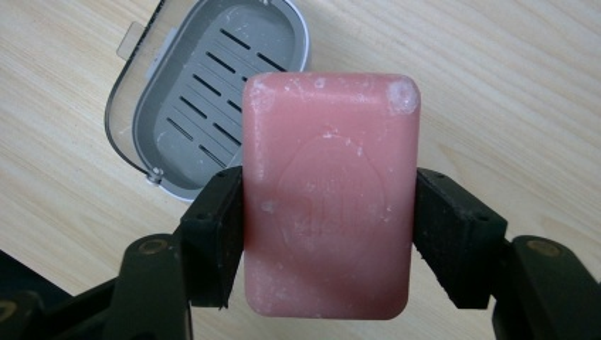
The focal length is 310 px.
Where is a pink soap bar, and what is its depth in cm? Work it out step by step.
Location: (332, 123)
Endpoints: (330, 74), (330, 318)
Apparent span = 318 - 74 = 244 px
Physical span ≈ 7.1 cm
Depth = focal length × physical span / apparent span = 310 × 7.1 / 244 = 9.0 cm
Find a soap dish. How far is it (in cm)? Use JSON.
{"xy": [209, 43], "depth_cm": 19.1}
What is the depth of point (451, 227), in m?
0.07
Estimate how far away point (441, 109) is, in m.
0.21
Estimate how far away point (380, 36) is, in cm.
20.6
